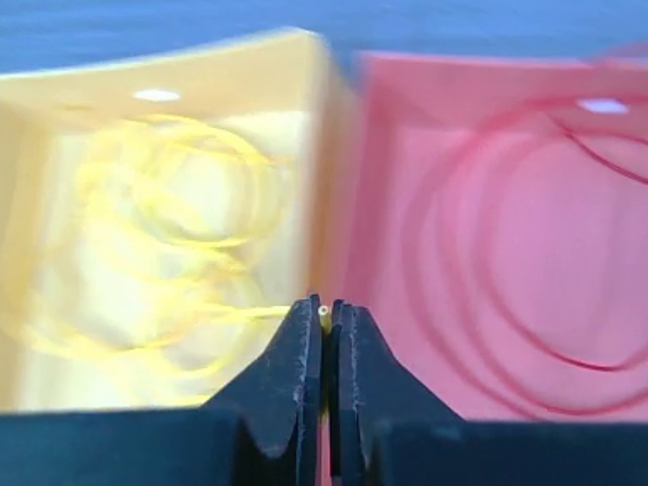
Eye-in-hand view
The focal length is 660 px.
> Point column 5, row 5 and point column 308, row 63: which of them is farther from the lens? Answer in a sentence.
In terms of distance to the camera, between point column 5, row 5 and point column 308, row 63 the larger belongs to point column 5, row 5.
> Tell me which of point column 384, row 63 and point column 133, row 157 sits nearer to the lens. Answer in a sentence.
Between point column 384, row 63 and point column 133, row 157, the one more in the foreground is point column 384, row 63.
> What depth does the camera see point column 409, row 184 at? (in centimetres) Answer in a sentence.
The depth at point column 409, row 184 is 30.2 centimetres.
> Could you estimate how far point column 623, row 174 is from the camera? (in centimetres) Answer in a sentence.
The camera sees point column 623, row 174 at a depth of 27.2 centimetres.
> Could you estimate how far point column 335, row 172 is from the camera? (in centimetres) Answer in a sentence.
The depth at point column 335, row 172 is 28.1 centimetres.
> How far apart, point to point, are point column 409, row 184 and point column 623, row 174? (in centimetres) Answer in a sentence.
The distance of point column 409, row 184 from point column 623, row 174 is about 9.2 centimetres.
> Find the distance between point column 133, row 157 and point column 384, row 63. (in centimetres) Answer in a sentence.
Point column 384, row 63 lies at a distance from point column 133, row 157 of about 16.6 centimetres.
